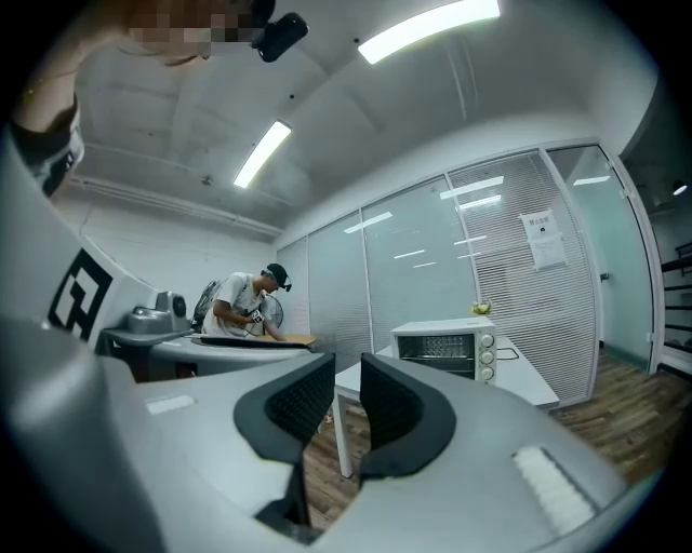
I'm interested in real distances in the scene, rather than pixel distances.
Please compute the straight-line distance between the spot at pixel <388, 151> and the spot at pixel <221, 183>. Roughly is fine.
9 feet
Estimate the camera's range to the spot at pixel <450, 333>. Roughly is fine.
2 feet
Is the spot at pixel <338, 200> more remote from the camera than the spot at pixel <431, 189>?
yes
